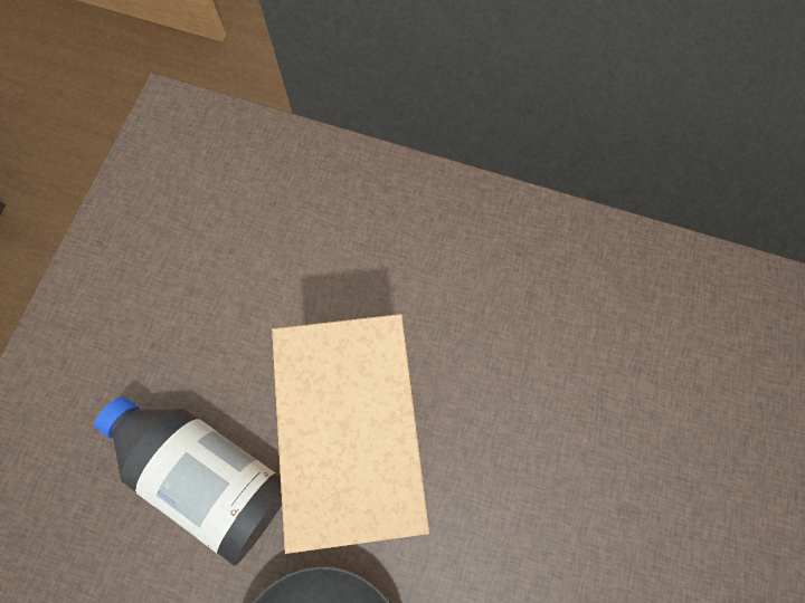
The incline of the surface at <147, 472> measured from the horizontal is 19 deg.
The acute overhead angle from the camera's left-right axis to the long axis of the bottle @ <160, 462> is 33 deg.
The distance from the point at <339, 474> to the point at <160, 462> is 6.7 inches.
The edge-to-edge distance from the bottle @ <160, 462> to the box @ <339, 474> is 0.8 inches.
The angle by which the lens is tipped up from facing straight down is 15 deg.
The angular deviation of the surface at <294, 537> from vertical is 90 deg.
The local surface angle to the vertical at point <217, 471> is 60 deg.
